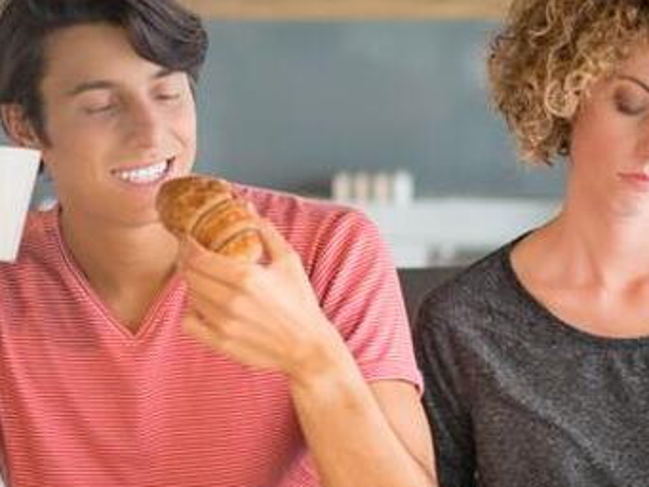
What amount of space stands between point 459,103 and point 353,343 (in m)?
2.54

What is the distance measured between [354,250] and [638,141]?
369 millimetres

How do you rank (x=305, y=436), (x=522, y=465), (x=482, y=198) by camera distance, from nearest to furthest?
(x=305, y=436)
(x=522, y=465)
(x=482, y=198)

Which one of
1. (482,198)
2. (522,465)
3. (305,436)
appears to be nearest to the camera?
(305,436)

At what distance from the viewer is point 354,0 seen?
159 inches

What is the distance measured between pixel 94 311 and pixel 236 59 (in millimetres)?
2478

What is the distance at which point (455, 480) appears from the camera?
76.4 inches

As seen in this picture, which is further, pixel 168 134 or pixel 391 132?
pixel 391 132

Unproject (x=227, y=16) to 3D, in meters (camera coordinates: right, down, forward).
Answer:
(-0.21, -0.48, 4.06)

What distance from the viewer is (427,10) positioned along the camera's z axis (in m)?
4.03

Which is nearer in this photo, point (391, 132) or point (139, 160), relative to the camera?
point (139, 160)

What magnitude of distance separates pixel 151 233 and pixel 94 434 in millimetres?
186

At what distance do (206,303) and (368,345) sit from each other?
25cm

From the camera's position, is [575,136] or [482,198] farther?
[482,198]

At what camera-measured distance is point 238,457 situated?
1676mm

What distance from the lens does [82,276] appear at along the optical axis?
1733 millimetres

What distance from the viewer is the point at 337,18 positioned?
4.08 meters

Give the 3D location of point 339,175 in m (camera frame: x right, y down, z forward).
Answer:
(0.03, -0.14, 3.97)

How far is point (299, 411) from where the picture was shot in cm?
147

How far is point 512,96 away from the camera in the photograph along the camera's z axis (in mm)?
2072

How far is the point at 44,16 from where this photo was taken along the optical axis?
5.61 ft

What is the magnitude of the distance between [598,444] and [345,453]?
476mm

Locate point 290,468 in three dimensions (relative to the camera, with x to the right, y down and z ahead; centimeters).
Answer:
(-3, 20, 171)
